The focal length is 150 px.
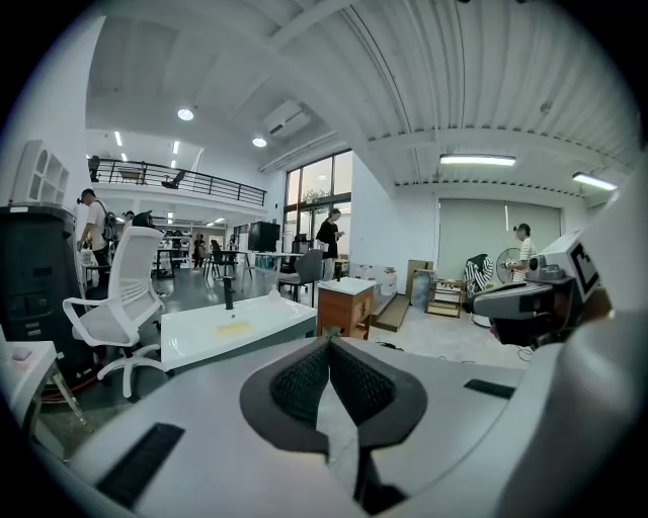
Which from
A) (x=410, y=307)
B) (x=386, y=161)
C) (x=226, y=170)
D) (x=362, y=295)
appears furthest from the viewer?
(x=226, y=170)

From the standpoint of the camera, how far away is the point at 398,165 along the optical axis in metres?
2.620

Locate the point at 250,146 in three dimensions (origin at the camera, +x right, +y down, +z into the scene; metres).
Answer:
(-3.313, -5.060, 5.349)

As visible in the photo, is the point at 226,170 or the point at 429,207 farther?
the point at 226,170

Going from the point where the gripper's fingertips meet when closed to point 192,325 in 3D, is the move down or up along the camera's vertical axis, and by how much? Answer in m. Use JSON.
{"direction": "down", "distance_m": 0.229}

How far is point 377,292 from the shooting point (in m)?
3.437

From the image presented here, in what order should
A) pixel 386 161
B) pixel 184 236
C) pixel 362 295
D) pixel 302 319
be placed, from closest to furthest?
pixel 302 319 < pixel 362 295 < pixel 386 161 < pixel 184 236

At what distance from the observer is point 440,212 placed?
3.173 m

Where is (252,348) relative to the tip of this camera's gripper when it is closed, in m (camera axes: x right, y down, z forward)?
(-0.303, 0.294, 0.421)

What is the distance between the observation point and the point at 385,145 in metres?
1.899

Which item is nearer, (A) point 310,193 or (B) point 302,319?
(B) point 302,319

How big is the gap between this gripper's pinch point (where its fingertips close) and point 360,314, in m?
1.501

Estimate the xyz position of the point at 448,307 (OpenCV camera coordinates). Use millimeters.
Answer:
(2442, 914, 2548)

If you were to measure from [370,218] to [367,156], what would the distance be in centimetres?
211.6

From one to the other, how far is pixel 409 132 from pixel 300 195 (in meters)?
5.013

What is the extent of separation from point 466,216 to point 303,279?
399.6 centimetres

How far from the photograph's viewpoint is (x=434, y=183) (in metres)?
3.081

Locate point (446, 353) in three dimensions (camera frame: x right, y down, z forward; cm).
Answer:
(143.0, 110.3, 139.5)

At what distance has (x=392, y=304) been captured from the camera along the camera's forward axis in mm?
2970

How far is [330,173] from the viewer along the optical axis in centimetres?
518.7

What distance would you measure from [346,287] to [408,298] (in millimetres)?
2640

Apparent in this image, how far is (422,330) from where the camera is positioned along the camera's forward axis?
2020 millimetres

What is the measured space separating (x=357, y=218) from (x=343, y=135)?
2.785 m

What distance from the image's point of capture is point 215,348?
1.371ft

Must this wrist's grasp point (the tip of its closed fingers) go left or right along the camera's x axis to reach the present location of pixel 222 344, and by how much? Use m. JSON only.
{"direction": "left", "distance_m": 0.383}

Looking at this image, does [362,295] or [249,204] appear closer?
[362,295]

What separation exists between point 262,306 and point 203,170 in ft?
23.335
